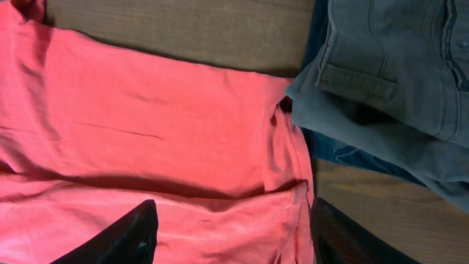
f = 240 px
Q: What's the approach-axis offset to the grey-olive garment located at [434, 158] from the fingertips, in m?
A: 0.076 metres
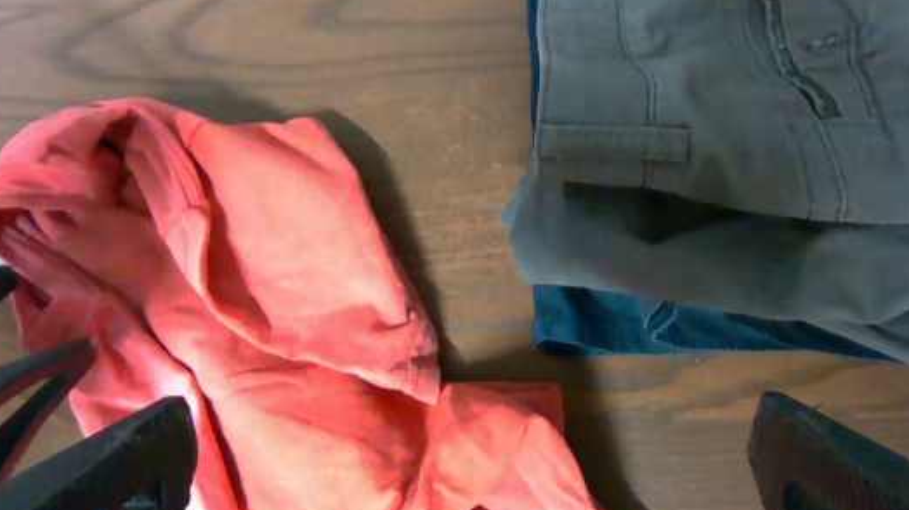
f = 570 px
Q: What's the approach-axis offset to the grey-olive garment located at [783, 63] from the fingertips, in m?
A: 0.153 metres
